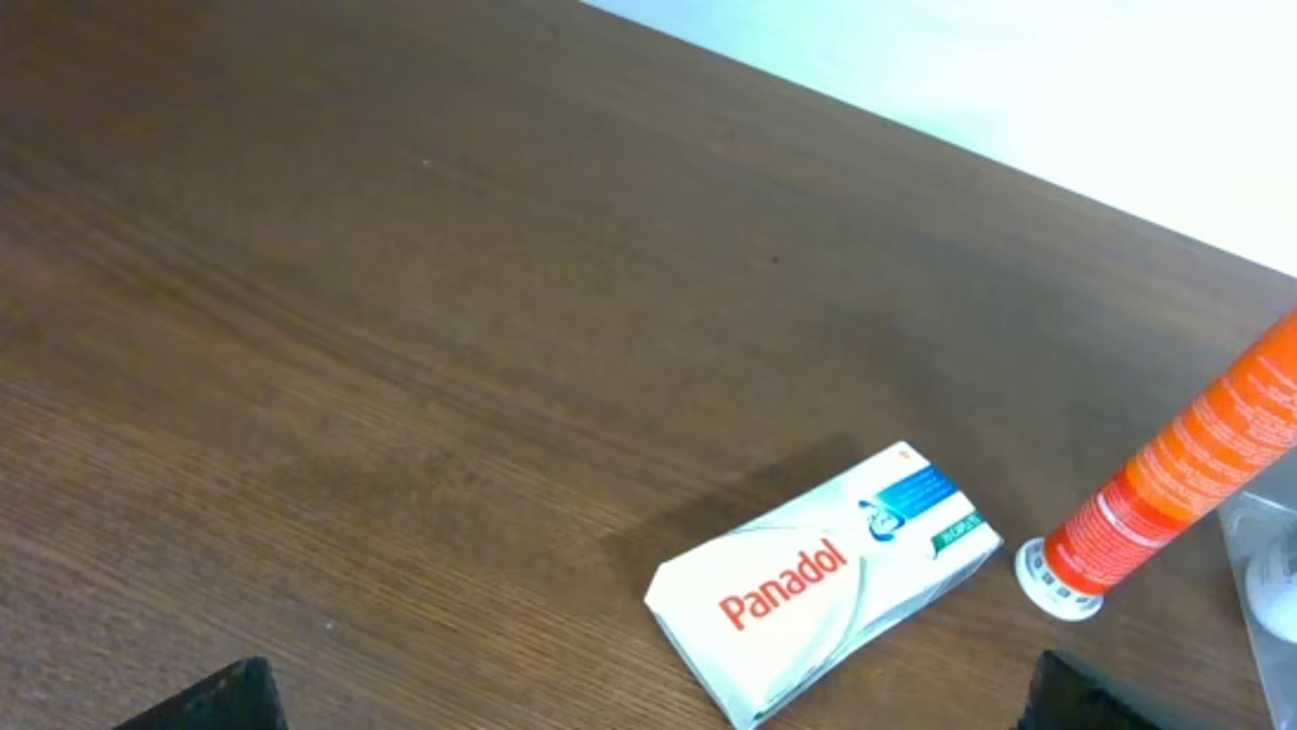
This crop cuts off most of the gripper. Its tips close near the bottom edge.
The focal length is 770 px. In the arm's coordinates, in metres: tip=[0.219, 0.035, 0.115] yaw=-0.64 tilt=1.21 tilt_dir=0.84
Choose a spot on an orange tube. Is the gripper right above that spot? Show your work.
Orange tube: at (1208, 442)
Spot straight below the gripper: below the image
Gap right in the image ≈ 0.177 m
Gap up in the image ≈ 0.112 m
Image right, in the arm's axes = (cos(yaw), sin(yaw)) = (cos(-0.64), sin(-0.64)) = (0.802, -0.597)
Image up, in the arm's axes = (-sin(yaw), cos(yaw)) = (0.597, 0.802)
Move = gap right · image right + gap up · image up = 0.177 · (0.802, -0.597) + 0.112 · (0.597, 0.802) = (0.209, -0.016) m
Target = tip + move = (0.219, 0.035) + (0.209, -0.016) = (0.428, 0.019) m
Distance to move = √(0.209² + (-0.016)²) = 0.210 m
Lined up (within 0.02 m)? 0.210 ≥ 0.02, so no
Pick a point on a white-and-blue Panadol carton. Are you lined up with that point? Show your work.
White-and-blue Panadol carton: at (825, 582)
Spot straight below the gripper: below the image
Gap right in the image ≈ 0.078 m
Gap up in the image ≈ 0.087 m
Image right, in the arm's axes = (cos(yaw), sin(yaw)) = (cos(-0.64), sin(-0.64)) = (0.802, -0.597)
Image up, in the arm's axes = (-sin(yaw), cos(yaw)) = (0.597, 0.802)
Move = gap right · image right + gap up · image up = 0.078 · (0.802, -0.597) + 0.087 · (0.597, 0.802) = (0.114, 0.023) m
Target = tip + move = (0.219, 0.035) + (0.114, 0.023) = (0.333, 0.058) m
Distance to move = √(0.114² + 0.023²) = 0.116 m
Lined up (within 0.02 m)? 0.116 ≥ 0.02, so no
